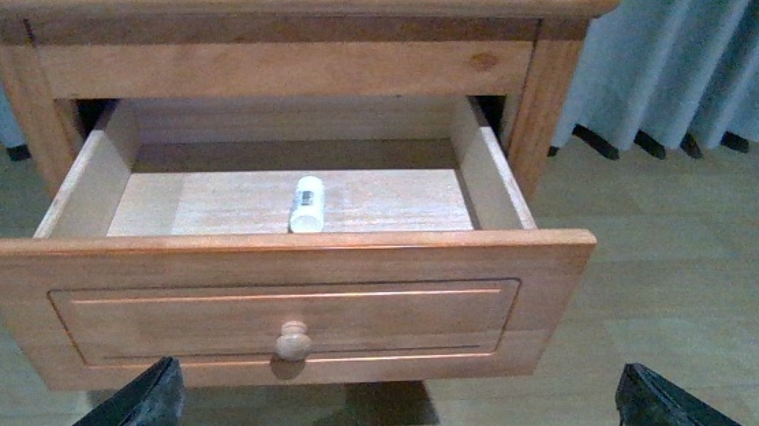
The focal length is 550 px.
Query: For alignment with the medicine bottle at [305, 202], would you move the gripper left or right?
Result: Left
Query: Which way must you shift to be aligned with the drawer at [281, 301]: left or right?
Result: Left
Query: remaining fingertip advance to the drawer at [281, 301] (centimetres)?
Result: 20.4 centimeters
